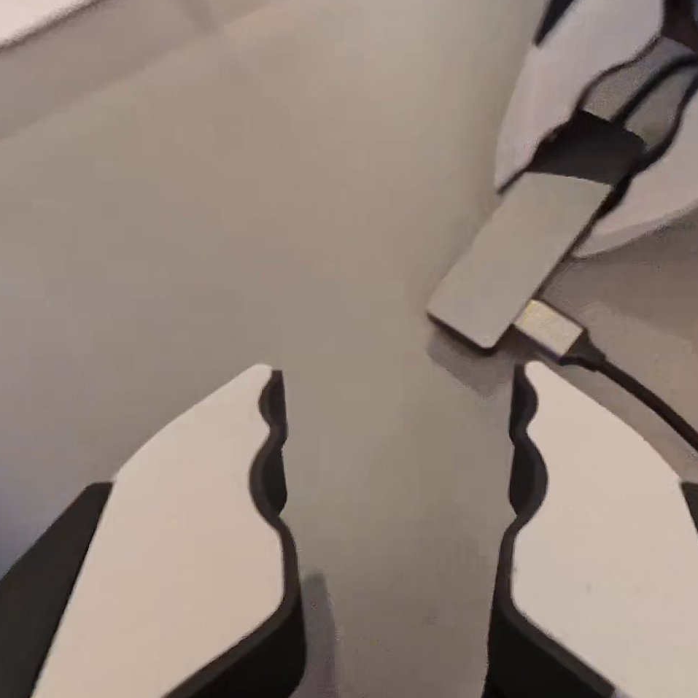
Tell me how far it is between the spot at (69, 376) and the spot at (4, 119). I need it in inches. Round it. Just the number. 6
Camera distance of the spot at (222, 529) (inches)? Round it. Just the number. 3
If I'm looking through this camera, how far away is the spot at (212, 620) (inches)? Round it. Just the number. 3
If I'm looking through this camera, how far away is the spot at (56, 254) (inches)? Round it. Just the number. 11
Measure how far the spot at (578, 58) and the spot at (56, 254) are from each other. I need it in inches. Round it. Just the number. 9
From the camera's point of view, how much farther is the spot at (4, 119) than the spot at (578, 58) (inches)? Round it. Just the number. 4
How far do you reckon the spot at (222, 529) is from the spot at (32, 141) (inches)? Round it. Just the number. 11
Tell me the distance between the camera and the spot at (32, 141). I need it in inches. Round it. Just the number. 12
